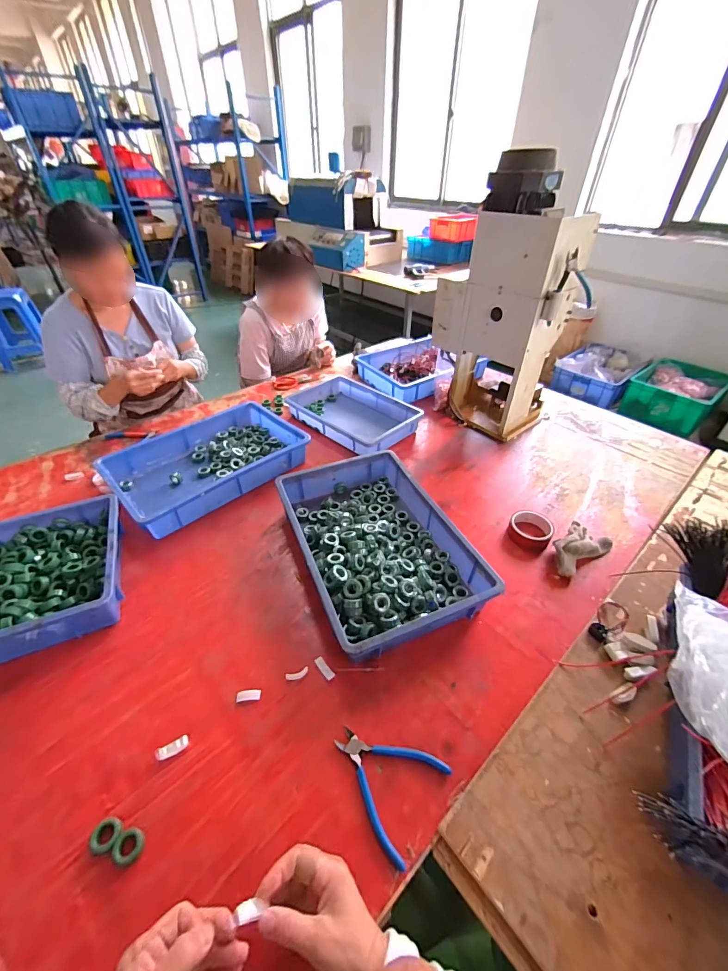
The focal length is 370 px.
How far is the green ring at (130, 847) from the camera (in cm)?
42.8
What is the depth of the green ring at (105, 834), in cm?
43.5
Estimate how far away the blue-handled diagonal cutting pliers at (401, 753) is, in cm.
48.4
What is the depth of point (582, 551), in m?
0.734
